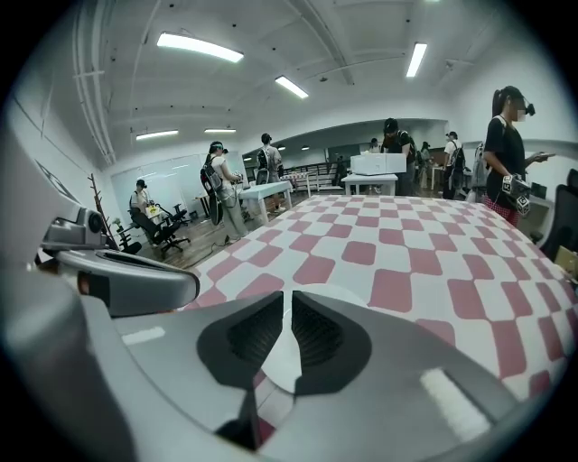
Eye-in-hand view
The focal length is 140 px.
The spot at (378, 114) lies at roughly 109.9 in from the camera.
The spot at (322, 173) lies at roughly 191.0 in from the camera.
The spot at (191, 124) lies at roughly 143.6 in from the camera.
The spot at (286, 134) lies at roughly 167.2 in from the camera.
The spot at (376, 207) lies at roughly 19.3 in from the camera.
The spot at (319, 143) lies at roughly 185.6 in from the camera.
